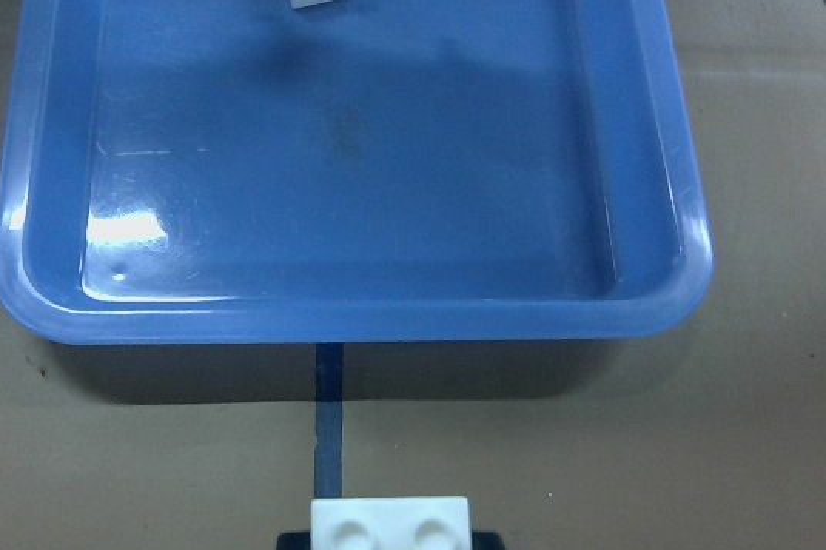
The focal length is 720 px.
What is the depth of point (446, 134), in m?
0.311
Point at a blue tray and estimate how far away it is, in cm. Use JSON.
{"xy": [447, 153], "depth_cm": 30.8}
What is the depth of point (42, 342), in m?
0.278
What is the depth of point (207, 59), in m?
0.320
